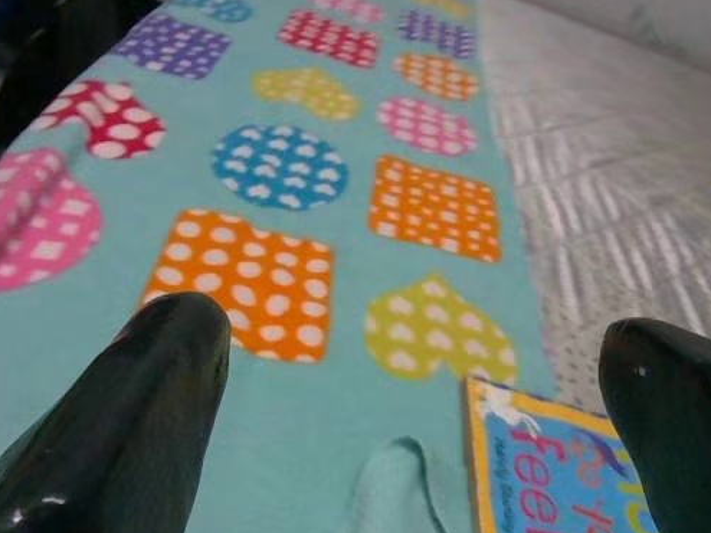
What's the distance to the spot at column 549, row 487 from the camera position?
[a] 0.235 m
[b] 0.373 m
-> b
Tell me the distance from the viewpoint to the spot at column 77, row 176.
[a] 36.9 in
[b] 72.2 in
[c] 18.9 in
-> c
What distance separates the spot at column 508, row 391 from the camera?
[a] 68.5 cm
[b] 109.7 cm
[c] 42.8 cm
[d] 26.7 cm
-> c
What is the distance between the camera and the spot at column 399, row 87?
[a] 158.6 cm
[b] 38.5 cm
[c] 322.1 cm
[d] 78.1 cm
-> d
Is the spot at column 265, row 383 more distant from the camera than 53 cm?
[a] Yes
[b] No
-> b
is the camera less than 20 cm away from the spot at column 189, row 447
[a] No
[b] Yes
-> b
